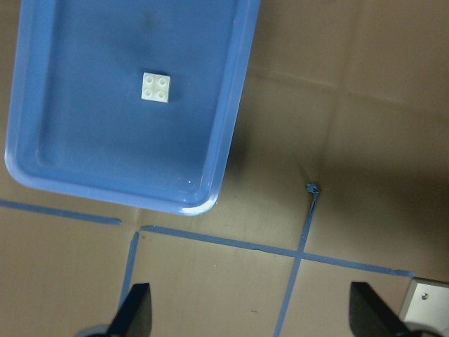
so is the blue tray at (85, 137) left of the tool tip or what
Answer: yes
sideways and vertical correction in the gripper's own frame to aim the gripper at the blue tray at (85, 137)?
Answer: Shift 198 mm left and 70 mm up.
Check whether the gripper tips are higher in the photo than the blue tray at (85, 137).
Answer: No.
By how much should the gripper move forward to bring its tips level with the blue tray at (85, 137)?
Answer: Looks like 271 mm.
